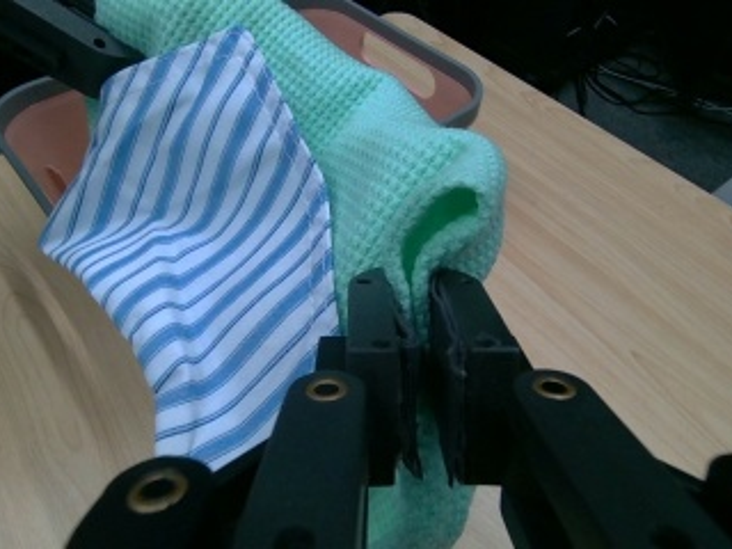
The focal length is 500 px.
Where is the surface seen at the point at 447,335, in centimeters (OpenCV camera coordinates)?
(1.3, 1.0, 8.1)

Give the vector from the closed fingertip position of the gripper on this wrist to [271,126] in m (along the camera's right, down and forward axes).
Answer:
(-0.034, -0.044, 0.015)

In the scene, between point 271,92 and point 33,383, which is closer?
point 271,92

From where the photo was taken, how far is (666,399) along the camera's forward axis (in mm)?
297

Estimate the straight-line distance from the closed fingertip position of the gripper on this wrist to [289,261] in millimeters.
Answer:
30

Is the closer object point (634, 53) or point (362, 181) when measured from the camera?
point (362, 181)

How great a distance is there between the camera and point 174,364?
111 millimetres

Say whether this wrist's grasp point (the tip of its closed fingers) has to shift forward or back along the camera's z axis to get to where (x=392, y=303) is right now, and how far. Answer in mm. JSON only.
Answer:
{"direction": "back", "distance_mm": 25}

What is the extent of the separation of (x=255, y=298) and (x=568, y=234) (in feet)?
1.036

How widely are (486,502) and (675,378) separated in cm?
14.8

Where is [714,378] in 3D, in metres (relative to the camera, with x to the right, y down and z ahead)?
(0.218, 0.065, 0.306)

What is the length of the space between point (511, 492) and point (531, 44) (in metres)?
1.737

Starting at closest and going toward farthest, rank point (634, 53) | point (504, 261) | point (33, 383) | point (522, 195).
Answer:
point (33, 383) → point (504, 261) → point (522, 195) → point (634, 53)

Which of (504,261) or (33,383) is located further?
(504,261)

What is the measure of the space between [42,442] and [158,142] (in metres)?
0.216

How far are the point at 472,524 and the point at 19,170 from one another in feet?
0.996

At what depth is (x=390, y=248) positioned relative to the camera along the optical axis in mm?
97

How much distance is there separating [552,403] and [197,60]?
119 millimetres

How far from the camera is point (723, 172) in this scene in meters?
1.464

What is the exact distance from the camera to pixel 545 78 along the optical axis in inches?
62.93

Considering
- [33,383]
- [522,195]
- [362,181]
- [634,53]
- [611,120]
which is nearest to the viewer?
[362,181]

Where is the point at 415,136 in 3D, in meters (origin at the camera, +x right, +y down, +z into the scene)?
(0.010, -0.028, 0.101)

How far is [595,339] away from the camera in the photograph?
32.0 cm

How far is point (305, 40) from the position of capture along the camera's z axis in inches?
5.20

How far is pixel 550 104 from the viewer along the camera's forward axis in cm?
47.5

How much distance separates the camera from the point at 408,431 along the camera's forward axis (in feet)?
0.282

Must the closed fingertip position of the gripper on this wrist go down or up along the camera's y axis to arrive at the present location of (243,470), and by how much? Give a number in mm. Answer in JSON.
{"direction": "down", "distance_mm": 18}
